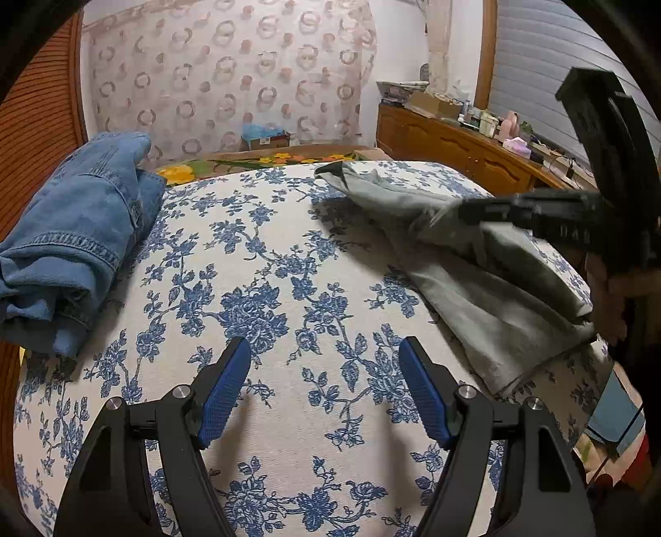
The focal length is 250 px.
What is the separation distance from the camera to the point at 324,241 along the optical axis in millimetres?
231

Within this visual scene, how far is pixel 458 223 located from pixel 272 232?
16.7 cm

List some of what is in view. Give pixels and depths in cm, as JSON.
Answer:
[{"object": "bed", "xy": [288, 264], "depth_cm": 20.7}]

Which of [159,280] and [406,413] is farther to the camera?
[159,280]

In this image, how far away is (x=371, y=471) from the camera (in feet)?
0.329

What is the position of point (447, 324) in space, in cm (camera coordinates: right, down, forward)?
(8.8, 3.3, 16.6)

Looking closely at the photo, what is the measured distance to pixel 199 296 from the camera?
0.176 metres

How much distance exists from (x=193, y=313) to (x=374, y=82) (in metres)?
2.330

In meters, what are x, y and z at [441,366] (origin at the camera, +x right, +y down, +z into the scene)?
(0.045, 0.034, 0.086)

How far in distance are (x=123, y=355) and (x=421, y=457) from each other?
20.0 cm

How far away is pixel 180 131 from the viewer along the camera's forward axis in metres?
1.465

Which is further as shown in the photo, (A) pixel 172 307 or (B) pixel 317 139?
(B) pixel 317 139

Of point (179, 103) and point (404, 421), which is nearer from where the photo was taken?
point (404, 421)

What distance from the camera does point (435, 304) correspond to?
17.7cm

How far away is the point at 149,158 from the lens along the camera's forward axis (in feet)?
4.898

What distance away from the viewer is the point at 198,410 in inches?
2.54

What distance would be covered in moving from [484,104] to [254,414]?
221.5 cm

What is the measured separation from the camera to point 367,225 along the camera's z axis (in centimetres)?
25.5
